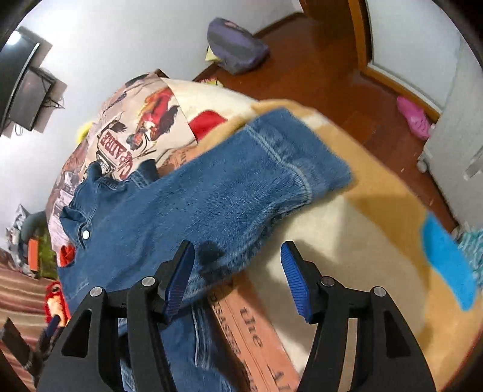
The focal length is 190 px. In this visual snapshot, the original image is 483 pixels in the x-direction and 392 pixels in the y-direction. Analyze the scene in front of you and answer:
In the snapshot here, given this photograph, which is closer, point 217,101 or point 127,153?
point 217,101

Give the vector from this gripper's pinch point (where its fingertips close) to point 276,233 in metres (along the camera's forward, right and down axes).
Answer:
(0.004, 0.028, -0.011)

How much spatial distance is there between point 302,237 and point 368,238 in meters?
0.050

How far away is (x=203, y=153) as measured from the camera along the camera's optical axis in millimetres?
162

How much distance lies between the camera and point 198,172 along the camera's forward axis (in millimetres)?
157

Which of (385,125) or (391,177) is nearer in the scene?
(391,177)

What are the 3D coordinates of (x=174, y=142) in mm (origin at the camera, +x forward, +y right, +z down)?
(311, -109, -103)

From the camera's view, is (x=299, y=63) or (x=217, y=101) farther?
(x=299, y=63)

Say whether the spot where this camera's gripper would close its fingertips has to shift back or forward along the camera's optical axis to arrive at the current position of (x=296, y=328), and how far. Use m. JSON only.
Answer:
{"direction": "back", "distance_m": 0.025}

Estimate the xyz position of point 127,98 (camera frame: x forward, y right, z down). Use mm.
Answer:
(430, -324, -304)

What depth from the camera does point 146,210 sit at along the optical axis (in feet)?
0.542

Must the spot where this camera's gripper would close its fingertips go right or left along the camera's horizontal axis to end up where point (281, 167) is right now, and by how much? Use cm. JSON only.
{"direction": "right", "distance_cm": 3.2}

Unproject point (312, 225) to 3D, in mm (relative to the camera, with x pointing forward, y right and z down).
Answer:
(122, 54, 18)

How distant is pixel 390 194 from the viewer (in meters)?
0.114

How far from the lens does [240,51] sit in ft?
2.961

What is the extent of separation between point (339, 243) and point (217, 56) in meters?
1.305

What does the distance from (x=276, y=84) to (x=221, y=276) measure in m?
1.050

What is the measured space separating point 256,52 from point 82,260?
4.301ft

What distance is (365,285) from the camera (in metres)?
0.093

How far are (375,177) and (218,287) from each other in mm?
164

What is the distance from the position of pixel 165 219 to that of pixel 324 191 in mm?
133

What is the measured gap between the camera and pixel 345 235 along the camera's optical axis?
0.364ft

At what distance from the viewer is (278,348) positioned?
10.4cm

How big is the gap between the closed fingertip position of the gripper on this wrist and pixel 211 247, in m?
0.019

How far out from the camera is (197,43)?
3.180 ft

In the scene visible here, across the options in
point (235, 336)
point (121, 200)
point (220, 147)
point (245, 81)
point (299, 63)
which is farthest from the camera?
point (245, 81)

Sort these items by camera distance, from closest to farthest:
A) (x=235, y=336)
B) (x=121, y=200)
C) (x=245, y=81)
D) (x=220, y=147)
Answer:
(x=235, y=336) → (x=220, y=147) → (x=121, y=200) → (x=245, y=81)
